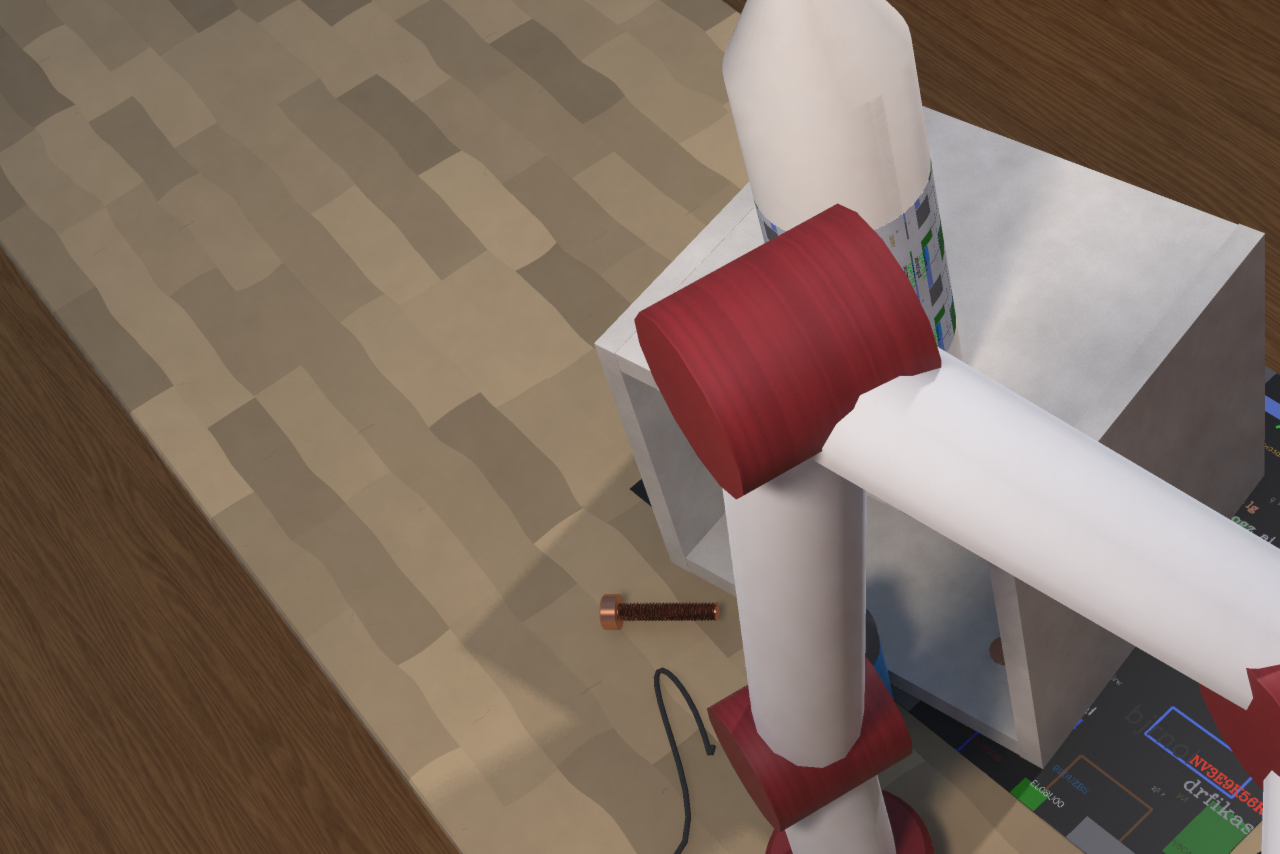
What is the depth value of the bolt at pixel (652, 612)?
A: 0.765 m B: 1.357 m C: 2.407 m
Answer: B
What's the z-distance of the point at (947, 628) from the camera?
A: 1.301 m B: 2.796 m
Answer: A
At what distance from the camera does the point at (872, 786) appear?
A: 1.123 m B: 1.588 m
Answer: A
Find the depth of the point at (530, 40).
A: 3.064 m B: 1.764 m
Answer: B
how far is the bolt at pixel (652, 612) from the point at (530, 40) in real life
A: 0.337 m B: 0.190 m C: 0.601 m
Answer: C
